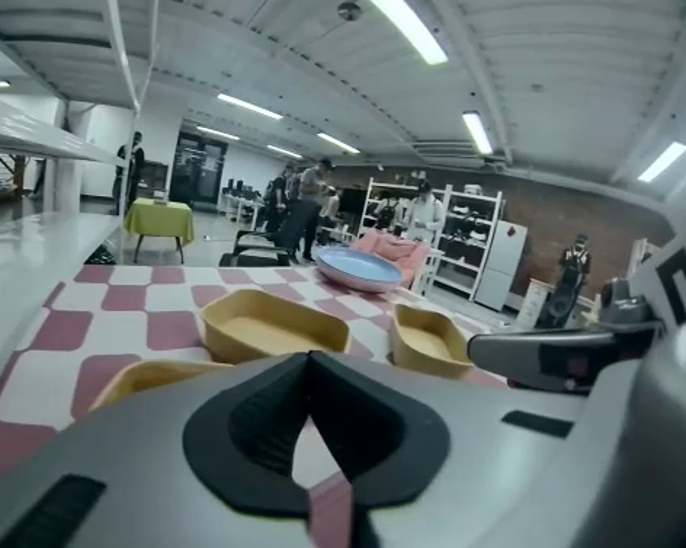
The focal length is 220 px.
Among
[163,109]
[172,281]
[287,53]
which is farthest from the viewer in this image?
[163,109]

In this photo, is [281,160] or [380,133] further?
[281,160]

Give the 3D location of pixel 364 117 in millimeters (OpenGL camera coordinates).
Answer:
(488, 2922, -3543)

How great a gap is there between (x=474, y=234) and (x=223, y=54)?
16.706 feet

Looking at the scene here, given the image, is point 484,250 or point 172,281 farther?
point 484,250

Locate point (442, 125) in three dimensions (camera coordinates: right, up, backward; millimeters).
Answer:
(1868, 2559, -3302)

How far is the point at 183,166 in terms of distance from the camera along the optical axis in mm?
3723

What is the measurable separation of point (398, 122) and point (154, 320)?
4.699m

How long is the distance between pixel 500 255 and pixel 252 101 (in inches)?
216.03

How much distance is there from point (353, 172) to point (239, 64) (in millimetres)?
3980

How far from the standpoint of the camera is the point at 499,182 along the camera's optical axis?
3.772 meters

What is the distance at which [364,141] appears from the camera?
15.664 feet

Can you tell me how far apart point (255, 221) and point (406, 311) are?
16.745 ft

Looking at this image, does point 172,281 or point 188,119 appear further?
point 188,119

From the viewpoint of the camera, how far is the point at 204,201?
14.068ft

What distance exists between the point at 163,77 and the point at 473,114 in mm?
4808

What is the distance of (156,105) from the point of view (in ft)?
8.755

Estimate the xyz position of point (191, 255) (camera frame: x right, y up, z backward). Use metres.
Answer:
(-1.960, 0.211, -2.422)

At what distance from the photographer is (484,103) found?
2288 mm

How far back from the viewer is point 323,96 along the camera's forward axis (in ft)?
9.827

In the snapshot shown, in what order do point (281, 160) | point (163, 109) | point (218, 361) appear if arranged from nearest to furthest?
point (218, 361)
point (163, 109)
point (281, 160)

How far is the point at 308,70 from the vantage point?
214.6cm

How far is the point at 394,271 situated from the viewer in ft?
2.204
